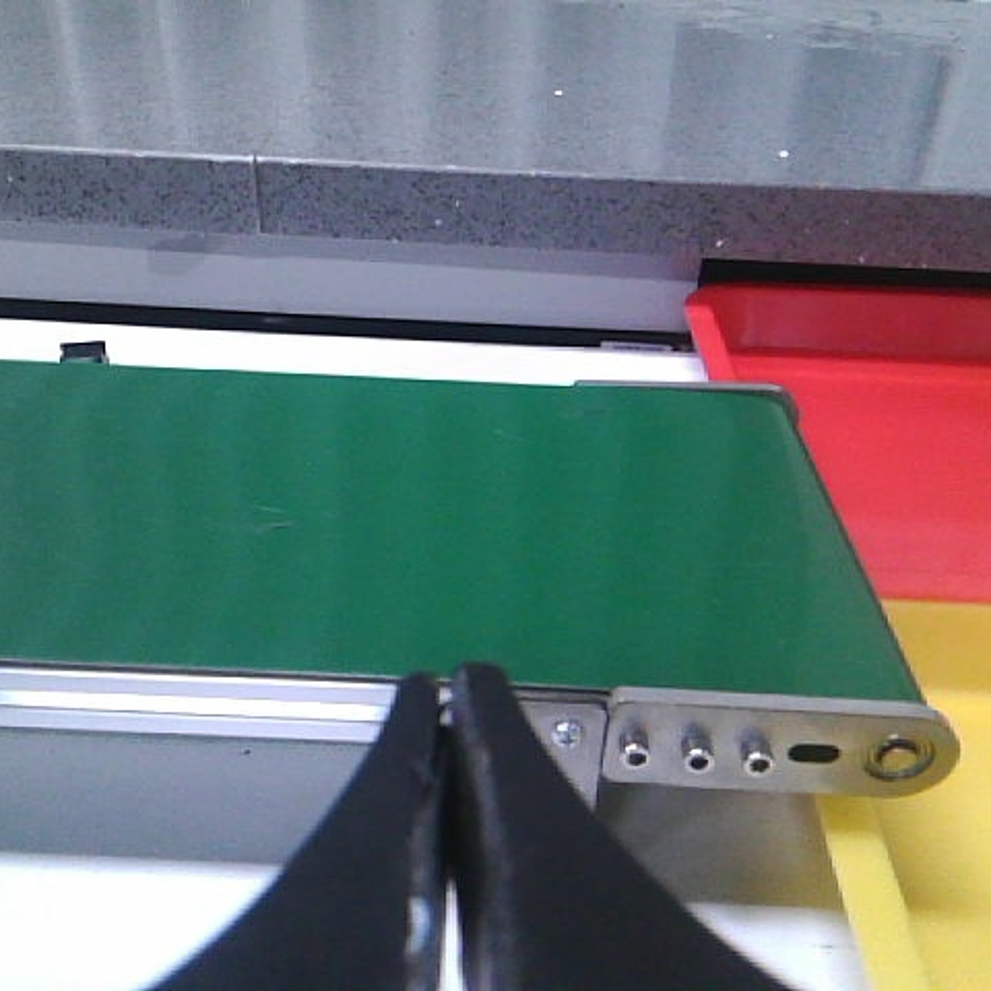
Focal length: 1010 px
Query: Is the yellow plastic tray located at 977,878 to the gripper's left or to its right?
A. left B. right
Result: B
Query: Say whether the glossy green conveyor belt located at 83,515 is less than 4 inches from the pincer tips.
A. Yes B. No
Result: B
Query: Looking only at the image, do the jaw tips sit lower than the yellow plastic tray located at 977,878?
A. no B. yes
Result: A
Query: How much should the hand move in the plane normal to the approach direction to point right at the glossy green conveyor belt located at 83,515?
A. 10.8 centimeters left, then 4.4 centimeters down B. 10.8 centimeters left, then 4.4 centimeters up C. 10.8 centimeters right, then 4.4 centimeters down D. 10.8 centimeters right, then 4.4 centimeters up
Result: A
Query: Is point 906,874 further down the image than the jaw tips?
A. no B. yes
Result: B
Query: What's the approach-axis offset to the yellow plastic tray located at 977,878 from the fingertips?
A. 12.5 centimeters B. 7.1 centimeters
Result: A
